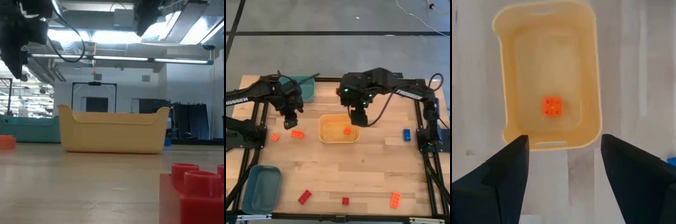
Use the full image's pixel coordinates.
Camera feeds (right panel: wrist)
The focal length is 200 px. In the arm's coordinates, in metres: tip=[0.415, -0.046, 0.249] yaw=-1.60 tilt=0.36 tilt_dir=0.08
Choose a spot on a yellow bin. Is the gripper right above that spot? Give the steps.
Yellow bin: pixel (585, 62)
Spot straight below the gripper: (557, 120)
Offset right in the picture ≈ 0.044 m
Offset up in the picture ≈ 0.097 m
Picture right, in the arm's axes = (cos(yaw), sin(yaw)) = (cos(-1.60), sin(-1.60)) = (-0.029, -1.000)
Picture up, in the arm's axes = (-sin(yaw), cos(yaw)) = (1.000, -0.029)
Move = offset right × picture right + offset up × picture up = 0.044 × (-0.029, -1.000) + 0.097 × (1.000, -0.029) = (0.096, -0.047) m
New position = tip + move = (0.415, -0.046) + (0.096, -0.047) = (0.511, -0.093) m
Distance to move = √(0.096² + (-0.047)²) = 0.107 m
Lined up (within 0.02 m)? 0.107 ≥ 0.02, so no
